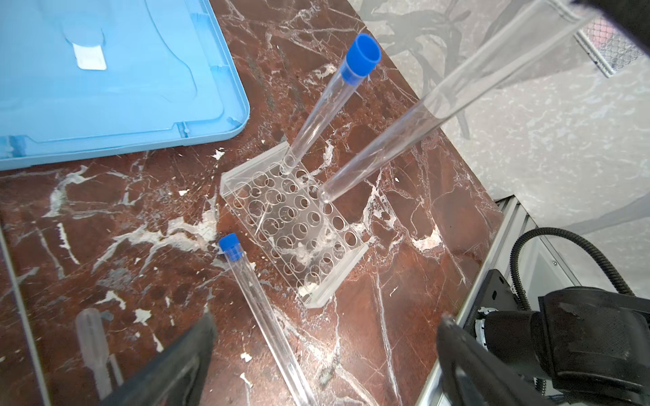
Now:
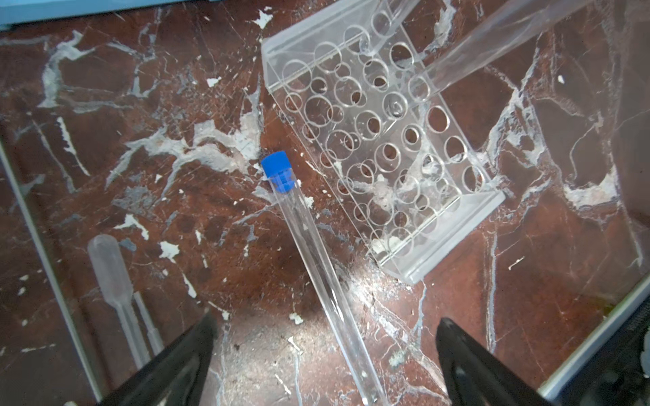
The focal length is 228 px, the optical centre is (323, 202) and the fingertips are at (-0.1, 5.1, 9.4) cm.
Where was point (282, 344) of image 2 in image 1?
[235, 381]
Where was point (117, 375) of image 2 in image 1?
out of view
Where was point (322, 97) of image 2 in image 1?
[257, 200]
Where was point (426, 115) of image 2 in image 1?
[322, 205]
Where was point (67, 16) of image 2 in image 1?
[80, 159]
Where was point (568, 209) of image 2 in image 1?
[417, 252]
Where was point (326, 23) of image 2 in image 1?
[259, 162]
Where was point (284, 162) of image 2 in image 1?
[235, 240]
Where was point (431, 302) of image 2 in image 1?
[344, 327]
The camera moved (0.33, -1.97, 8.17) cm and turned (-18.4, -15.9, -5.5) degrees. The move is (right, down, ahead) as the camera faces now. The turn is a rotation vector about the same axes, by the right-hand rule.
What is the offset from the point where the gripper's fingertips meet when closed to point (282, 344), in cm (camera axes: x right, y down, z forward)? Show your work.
Same point in image 1: (235, 381)
Lens distortion: small
With the camera's turn undone = (235, 381) rotated by (18.4, 15.9, 5.5) degrees = (301, 273)
Shift in y = 273 − 344 = -71 px
Pixels from centre = 273 − 202 = 71 px
Depth = (focal length × move down − pixels from centre × move ahead) ÷ shift = (228 × (-1.97) − 71 × 8.17) ÷ (-71) = (-449.16 − 580.07) ÷ (-71) = -1029.23 ÷ (-71) = 14.5 cm
Right of the camera ≈ -2.6 cm
Down from the camera ≈ 8.5 cm
Offset = (right, down, depth) − fingertips = (-2.6, 8.5, 14.5) − (-0.1, 5.1, 9.4) = (-2.5, 3.4, 5.1) cm
Between the fingers? no
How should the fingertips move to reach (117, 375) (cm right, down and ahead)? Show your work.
Same point in image 1: out of view, so can't triangulate
Estimated depth ≈ 11.9 cm
Right of the camera ≈ -10.8 cm
Down from the camera ≈ 8.5 cm
Offset = (right, down, depth) − fingertips = (-10.8, 8.5, 11.9) − (-0.1, 5.1, 9.4) = (-10.7, 3.4, 2.5) cm
Between the fingers? no
